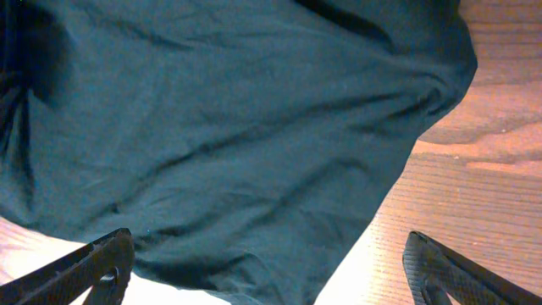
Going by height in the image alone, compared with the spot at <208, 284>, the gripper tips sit higher.
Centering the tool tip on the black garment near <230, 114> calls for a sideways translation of 3.1 centimeters to the left.
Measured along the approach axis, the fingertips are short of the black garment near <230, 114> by 14.1 centimeters.
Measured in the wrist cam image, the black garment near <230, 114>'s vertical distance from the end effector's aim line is 0.6 centimeters up.
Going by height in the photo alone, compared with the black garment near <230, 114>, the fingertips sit lower.
